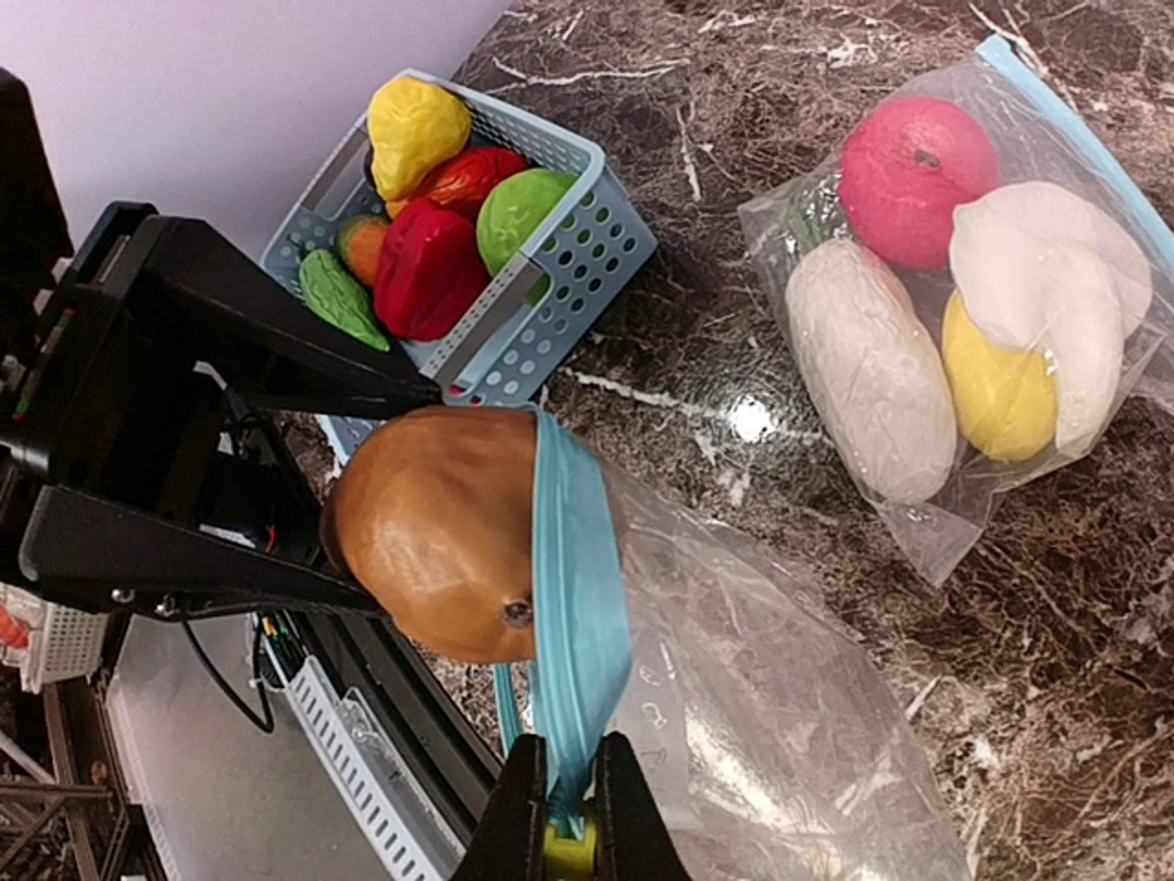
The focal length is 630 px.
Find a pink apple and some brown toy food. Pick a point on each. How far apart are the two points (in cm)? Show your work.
Pink apple: at (919, 160), depth ≈ 20.7 cm
Brown toy food: at (426, 518), depth ≈ 11.1 cm
Offset in the image plane ≈ 20.8 cm
Depth offset = 20.7 - 11.1 = 9.6 cm
Distance = sqrt(offset in the image plane^2 + depth offset^2) = sqrt(20.8^2 + 9.6^2) = 22.9 cm
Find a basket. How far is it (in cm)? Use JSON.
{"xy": [593, 243], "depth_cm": 31.5}
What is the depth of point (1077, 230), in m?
0.160
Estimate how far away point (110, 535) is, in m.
0.102
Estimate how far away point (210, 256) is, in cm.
12.9
